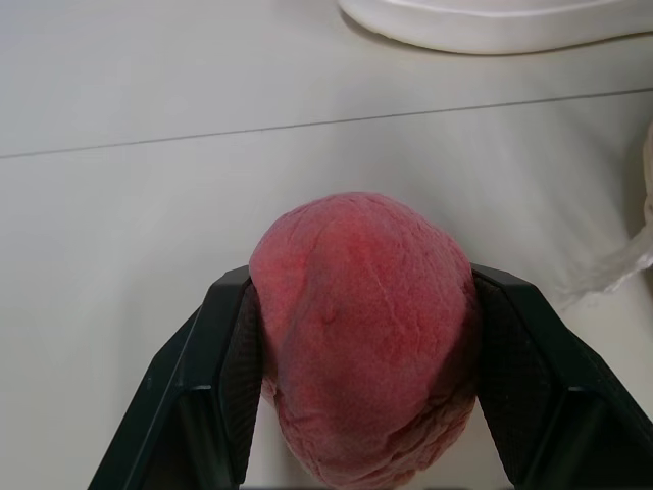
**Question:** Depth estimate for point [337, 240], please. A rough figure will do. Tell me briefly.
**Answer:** That's 8 centimeters.

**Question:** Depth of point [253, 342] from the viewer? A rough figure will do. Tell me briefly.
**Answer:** Maybe 8 centimeters.

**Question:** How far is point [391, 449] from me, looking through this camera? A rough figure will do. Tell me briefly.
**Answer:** I'd say 7 centimeters.

